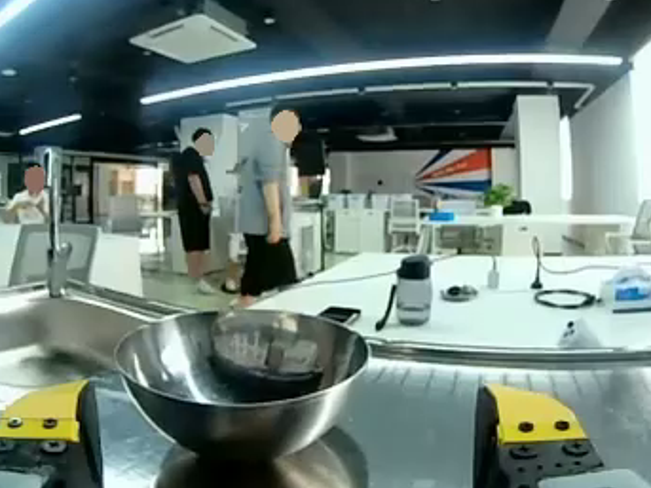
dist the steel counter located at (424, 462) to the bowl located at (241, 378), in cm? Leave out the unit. 16.9
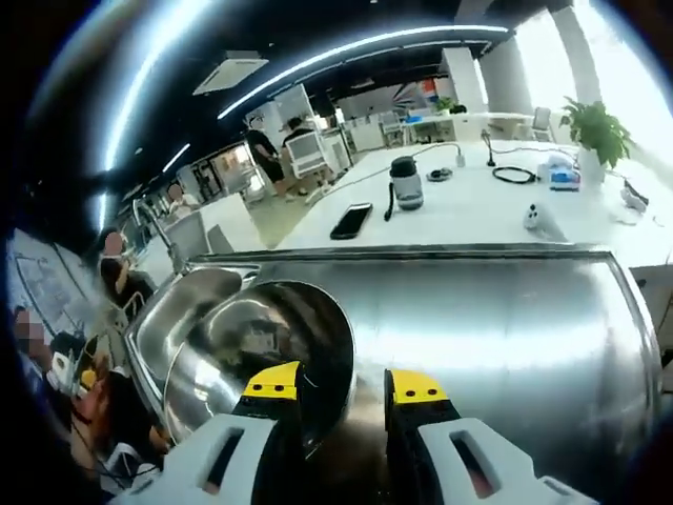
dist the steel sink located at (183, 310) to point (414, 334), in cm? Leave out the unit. 71.1
